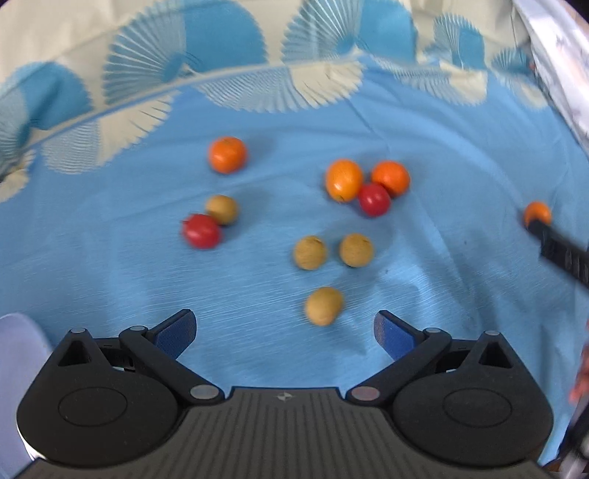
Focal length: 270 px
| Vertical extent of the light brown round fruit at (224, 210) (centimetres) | 1.8 |
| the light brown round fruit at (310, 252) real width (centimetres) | 2.5 |
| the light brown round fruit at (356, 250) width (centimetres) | 2.6 |
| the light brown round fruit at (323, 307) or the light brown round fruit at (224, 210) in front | light brown round fruit at (323, 307) |
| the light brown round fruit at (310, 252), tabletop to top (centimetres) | 1.7 |
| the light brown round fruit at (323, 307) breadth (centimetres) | 2.4 |
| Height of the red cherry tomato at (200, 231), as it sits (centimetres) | 2.1 |
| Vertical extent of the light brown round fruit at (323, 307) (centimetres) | 1.5 |
